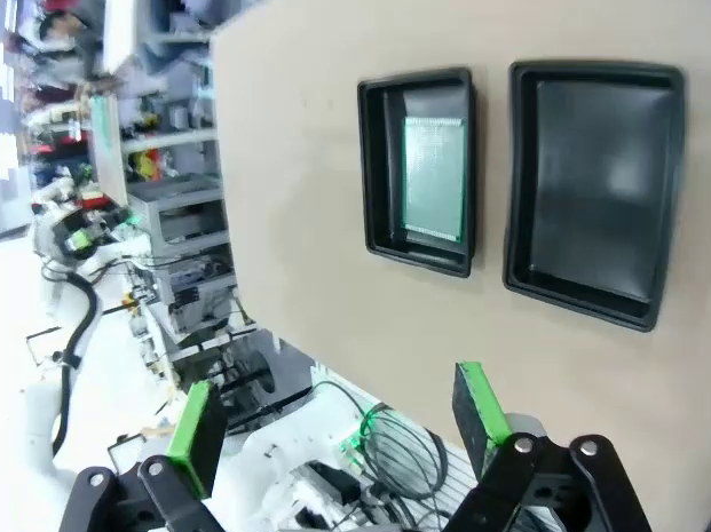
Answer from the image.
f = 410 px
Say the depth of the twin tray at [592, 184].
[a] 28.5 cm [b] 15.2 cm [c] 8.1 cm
a
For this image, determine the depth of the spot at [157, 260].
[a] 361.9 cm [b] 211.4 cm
b
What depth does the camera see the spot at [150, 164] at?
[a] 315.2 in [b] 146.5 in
b
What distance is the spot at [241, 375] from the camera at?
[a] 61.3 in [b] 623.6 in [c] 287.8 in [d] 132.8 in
d
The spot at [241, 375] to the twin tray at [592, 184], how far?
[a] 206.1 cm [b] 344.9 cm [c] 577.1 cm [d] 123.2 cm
b
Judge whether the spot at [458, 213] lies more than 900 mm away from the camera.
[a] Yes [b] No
b
